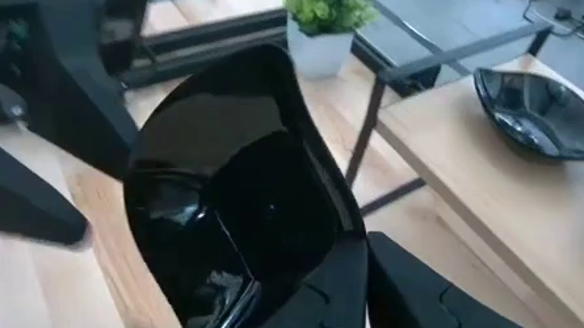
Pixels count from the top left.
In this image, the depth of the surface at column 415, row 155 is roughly 28.2 centimetres.
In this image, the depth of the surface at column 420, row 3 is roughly 284.0 centimetres.
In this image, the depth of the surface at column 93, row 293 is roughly 35.4 centimetres.
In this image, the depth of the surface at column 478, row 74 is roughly 30.3 centimetres.
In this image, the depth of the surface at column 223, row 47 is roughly 58.4 centimetres.
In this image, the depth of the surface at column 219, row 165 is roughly 13.6 centimetres.
